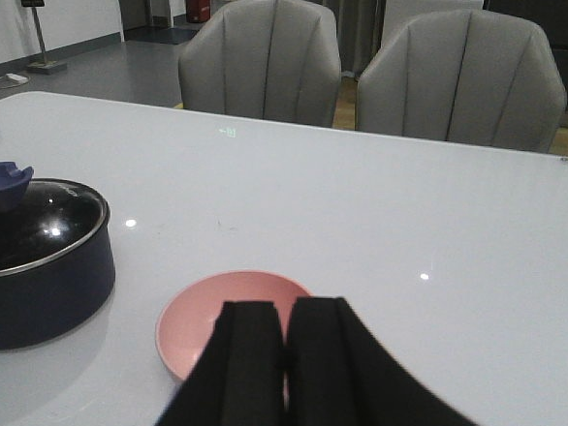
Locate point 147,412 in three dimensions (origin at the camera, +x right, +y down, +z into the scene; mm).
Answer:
(-107, 157, 377)

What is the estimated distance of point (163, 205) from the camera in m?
0.656

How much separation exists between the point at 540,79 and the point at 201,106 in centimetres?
88.9

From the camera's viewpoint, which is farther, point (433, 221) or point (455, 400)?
point (433, 221)

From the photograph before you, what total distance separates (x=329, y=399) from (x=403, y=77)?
1251 millimetres

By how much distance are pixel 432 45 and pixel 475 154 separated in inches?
20.29

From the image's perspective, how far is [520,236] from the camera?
1.991 feet

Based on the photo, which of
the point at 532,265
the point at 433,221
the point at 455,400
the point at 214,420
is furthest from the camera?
the point at 433,221

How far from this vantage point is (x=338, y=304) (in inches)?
4.30

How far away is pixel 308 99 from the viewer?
1329mm

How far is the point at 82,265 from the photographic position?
1.390 feet

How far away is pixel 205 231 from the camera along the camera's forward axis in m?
0.600

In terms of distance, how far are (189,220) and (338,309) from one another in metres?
0.536

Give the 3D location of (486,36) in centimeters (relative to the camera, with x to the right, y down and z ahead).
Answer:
(49.9, -43.8, 119.4)

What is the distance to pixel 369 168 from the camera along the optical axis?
2.533 ft

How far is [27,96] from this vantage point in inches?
41.99

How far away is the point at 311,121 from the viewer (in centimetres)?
133.4

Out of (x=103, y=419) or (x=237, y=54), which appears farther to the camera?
(x=237, y=54)

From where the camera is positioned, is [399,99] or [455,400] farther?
[399,99]

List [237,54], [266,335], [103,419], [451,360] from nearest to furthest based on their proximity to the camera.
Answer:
[266,335]
[103,419]
[451,360]
[237,54]

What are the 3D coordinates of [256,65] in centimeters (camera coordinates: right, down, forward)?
(-8.2, -43.9, 141.1)

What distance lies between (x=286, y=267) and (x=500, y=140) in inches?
34.63

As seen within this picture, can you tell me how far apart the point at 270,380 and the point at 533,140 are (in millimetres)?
1209
